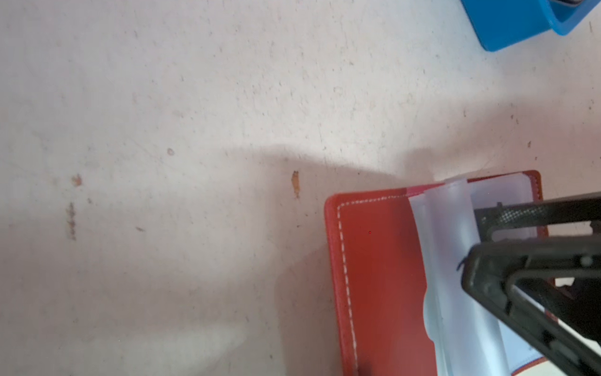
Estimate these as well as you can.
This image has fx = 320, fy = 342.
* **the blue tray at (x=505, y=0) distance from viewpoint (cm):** 13.8
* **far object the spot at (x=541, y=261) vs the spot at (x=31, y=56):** spot at (x=31, y=56)
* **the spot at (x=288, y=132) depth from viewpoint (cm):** 12.5
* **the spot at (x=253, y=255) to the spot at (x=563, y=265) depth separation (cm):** 3.9
